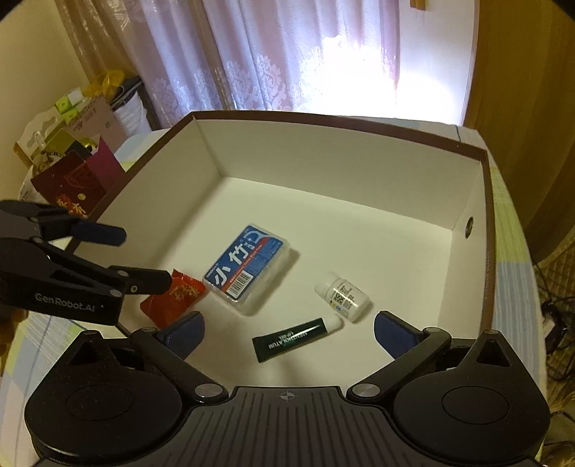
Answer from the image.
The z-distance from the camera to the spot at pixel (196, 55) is 1024mm.
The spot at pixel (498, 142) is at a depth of 372mm.
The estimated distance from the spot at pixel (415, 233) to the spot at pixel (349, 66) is 1136mm.
